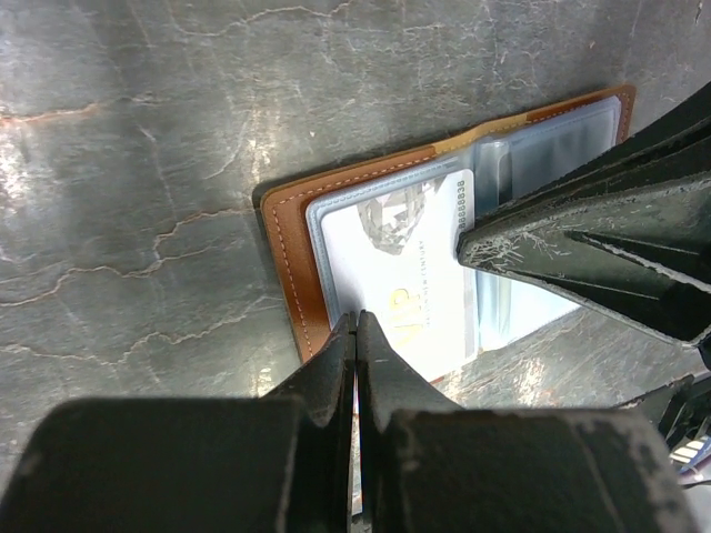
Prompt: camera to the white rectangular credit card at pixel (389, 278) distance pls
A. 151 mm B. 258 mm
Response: A

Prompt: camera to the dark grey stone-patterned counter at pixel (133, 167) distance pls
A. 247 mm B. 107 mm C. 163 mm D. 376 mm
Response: B

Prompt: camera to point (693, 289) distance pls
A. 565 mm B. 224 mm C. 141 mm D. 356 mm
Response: C

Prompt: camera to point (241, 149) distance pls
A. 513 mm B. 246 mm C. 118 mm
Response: C

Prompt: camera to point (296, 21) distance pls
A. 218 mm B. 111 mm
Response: B

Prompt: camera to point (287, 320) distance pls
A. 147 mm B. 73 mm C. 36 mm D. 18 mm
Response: A

